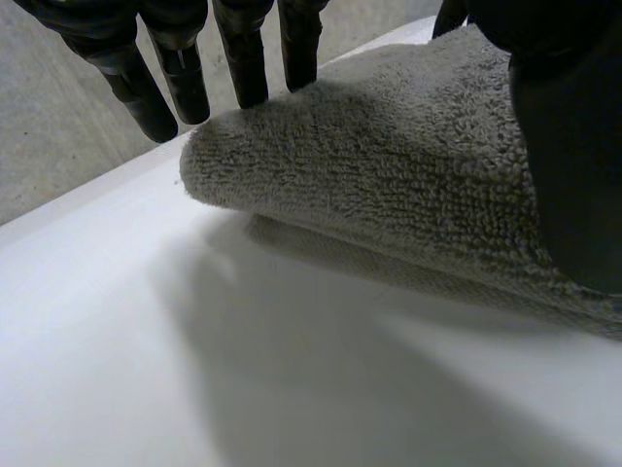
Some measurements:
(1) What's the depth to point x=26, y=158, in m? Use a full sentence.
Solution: The distance between the lens and point x=26, y=158 is 0.498m.
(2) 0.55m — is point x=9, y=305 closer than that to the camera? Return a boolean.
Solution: True
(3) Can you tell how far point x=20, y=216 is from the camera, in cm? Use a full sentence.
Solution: The distance from the camera to point x=20, y=216 is 50.4cm.
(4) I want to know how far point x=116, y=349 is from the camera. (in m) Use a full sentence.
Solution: Along the camera's viewing axis, point x=116, y=349 is 0.197m out.
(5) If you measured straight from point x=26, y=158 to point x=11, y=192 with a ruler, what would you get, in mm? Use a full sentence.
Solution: Taking depth into account, point x=26, y=158 and point x=11, y=192 are 49mm apart.
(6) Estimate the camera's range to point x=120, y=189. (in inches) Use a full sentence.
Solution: The distance between the lens and point x=120, y=189 is 17.5in.
